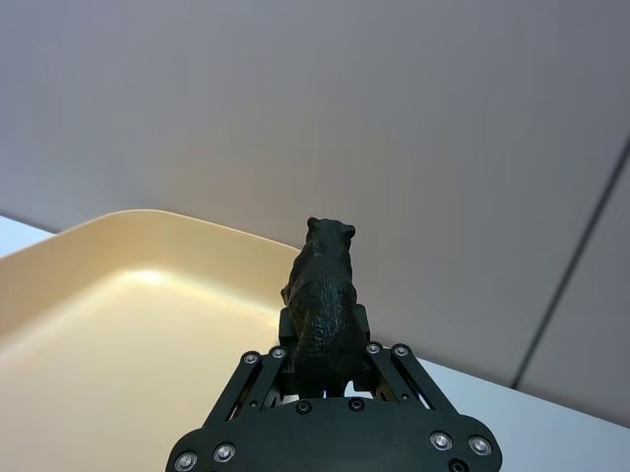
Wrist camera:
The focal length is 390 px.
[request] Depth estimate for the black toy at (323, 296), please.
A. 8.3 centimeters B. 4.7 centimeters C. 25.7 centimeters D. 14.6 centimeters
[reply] D
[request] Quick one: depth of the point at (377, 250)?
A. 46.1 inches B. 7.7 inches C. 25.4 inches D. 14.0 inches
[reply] D
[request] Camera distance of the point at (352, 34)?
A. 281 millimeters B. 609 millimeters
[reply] A
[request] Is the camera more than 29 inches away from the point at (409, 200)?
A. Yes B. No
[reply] B
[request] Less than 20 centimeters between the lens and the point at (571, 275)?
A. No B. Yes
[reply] A
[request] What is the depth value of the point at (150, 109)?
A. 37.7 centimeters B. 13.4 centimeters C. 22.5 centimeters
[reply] A
